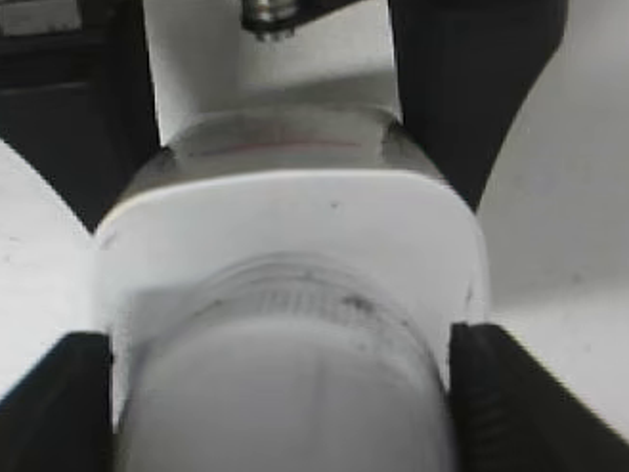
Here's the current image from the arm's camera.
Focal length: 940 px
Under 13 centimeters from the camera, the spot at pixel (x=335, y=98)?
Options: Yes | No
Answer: No
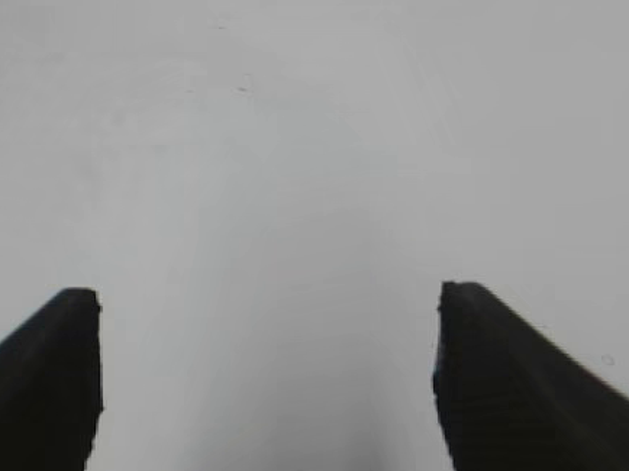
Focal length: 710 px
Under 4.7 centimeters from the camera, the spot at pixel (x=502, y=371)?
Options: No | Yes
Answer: No
